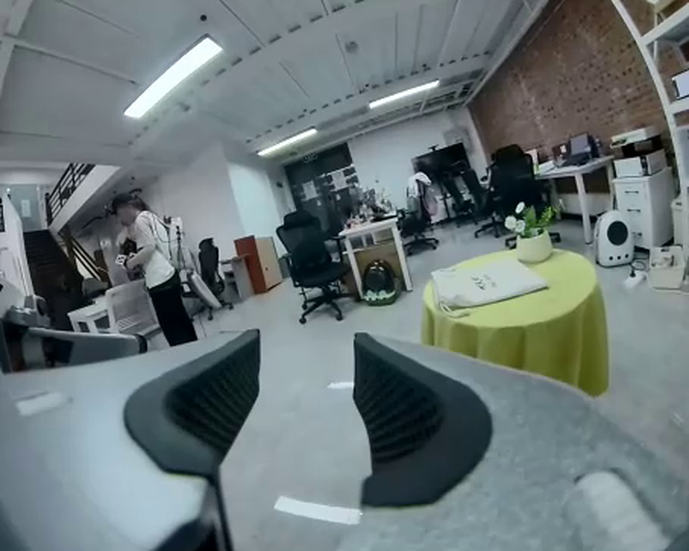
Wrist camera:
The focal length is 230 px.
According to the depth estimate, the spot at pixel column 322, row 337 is 1.96 m from the camera.
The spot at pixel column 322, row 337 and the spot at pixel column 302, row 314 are 0.42 m apart.
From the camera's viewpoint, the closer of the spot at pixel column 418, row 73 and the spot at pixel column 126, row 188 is the spot at pixel column 418, row 73.
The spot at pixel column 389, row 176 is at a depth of 4.47 m.
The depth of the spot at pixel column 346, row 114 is 3.71 m.
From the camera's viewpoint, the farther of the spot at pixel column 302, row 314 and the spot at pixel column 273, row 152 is the spot at pixel column 273, row 152.
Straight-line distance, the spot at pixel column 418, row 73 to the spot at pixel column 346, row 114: 1.52 m.
